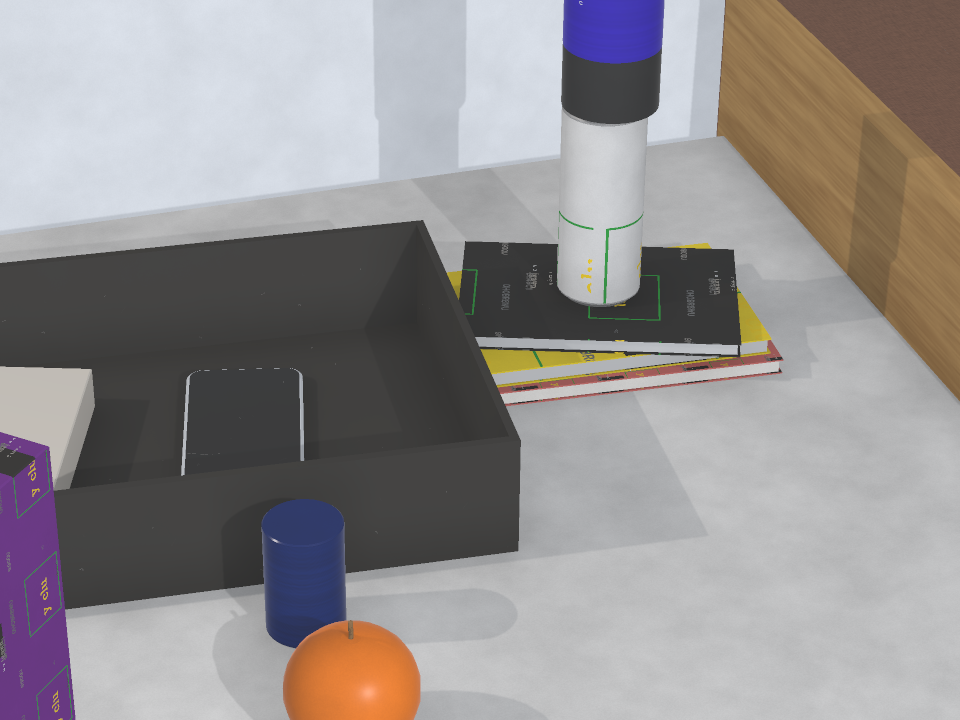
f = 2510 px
| d_depth(the can near <600, 210>, the cylinder near <303, 569>) | 0.24 m. |
| range to the phone near <242, 419> | 1.51 m. |
| depth to the surface at <683, 384> | 1.57 m. |
| depth of the book near <648, 323> | 1.58 m. |
| direct distance the book near <648, 323>–the surface at <683, 384> | 0.04 m. |
